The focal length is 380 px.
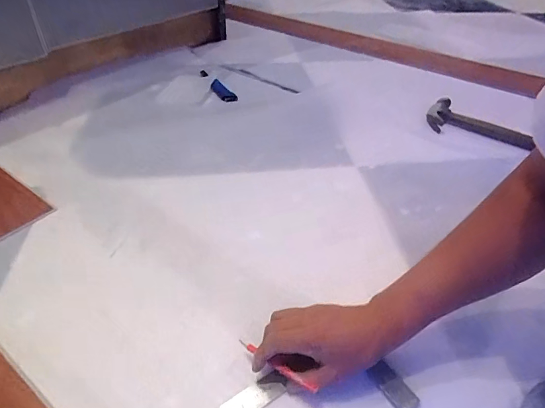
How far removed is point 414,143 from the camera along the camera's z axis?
849mm

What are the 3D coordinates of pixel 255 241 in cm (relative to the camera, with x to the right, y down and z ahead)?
(-2.7, 6.1, 60.8)

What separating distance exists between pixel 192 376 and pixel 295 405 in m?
0.123

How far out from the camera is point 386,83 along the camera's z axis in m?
1.060

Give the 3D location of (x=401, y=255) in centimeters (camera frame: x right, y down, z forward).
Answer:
(20.0, 8.0, 58.2)

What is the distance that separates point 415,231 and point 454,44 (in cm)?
108.2

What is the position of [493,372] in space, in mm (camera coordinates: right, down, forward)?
(268, 205, 456)

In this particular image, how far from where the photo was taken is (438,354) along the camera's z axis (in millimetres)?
464

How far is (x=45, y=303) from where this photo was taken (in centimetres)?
50.7

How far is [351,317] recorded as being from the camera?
42.3 centimetres

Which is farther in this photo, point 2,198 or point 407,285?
point 2,198

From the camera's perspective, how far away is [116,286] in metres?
0.531

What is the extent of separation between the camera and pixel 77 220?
2.039 ft

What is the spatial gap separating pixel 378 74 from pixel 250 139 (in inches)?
17.98

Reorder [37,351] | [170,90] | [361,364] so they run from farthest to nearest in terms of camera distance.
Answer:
[170,90], [37,351], [361,364]

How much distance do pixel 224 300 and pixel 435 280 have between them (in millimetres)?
276

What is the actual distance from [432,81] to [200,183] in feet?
2.541

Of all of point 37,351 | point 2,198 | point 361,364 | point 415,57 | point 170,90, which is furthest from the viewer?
point 415,57

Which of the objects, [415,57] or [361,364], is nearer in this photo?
[361,364]

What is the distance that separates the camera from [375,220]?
2.144 ft

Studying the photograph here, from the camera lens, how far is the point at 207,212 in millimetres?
636

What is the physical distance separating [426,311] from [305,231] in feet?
0.851

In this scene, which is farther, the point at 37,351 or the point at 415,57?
the point at 415,57
